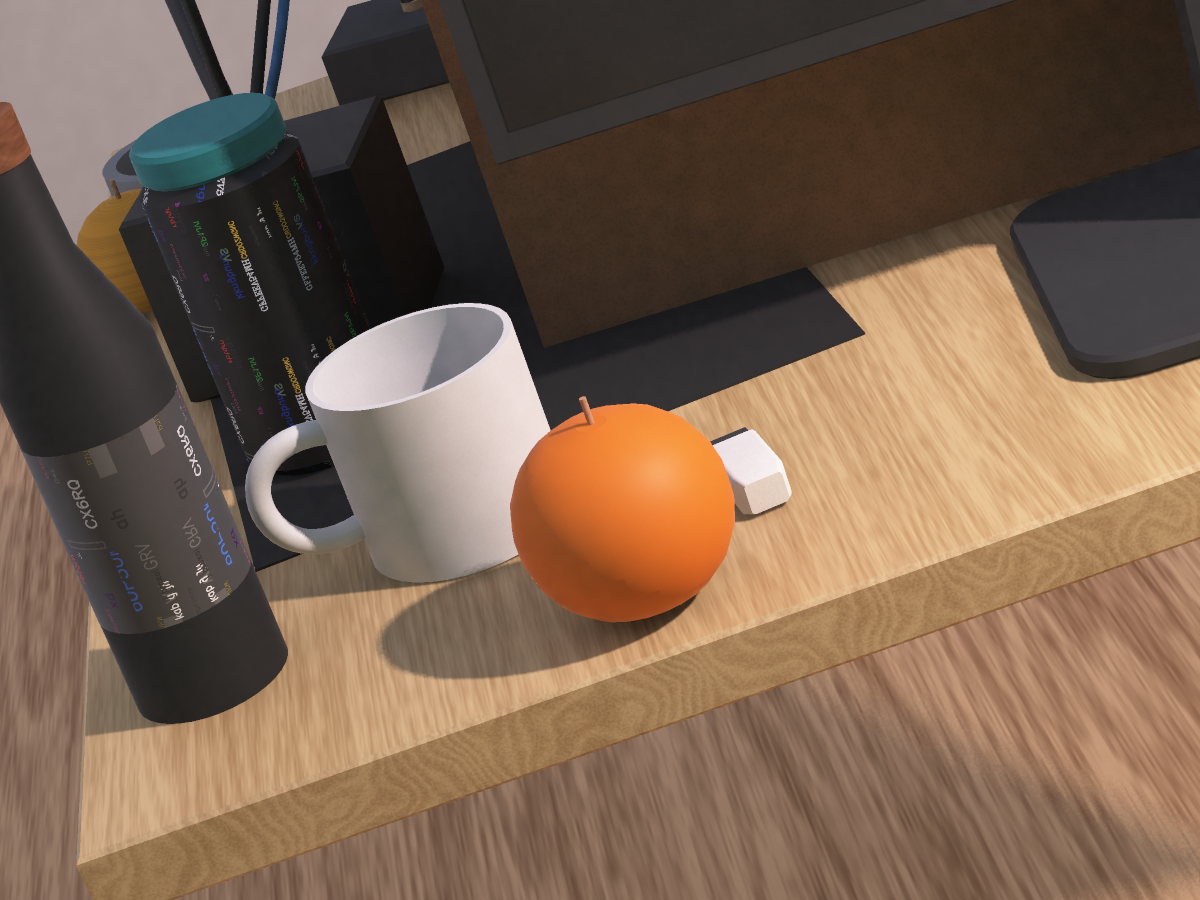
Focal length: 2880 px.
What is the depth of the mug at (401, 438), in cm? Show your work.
Actual size: about 10.2 cm
Endpoints: (371, 555), (437, 307)
Size in pixels = sqrt((437 - 371)^2 + (555 - 307)^2) = 257 px
Depth = focal length * actual size / size in pixels = 2880 * 10.2 / 257 = 114.3 cm
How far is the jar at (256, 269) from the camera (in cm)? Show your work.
Actual size: about 6.8 cm
Endpoints: (182, 300), (335, 237)
Size in pixels = sqrt((335 - 182)^2 + (300 - 237)^2) = 165 px
Depth = focal length * actual size / size in pixels = 2880 * 6.8 / 165 = 118.7 cm
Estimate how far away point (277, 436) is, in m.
1.087
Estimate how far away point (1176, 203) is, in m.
1.163
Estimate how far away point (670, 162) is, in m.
1.222
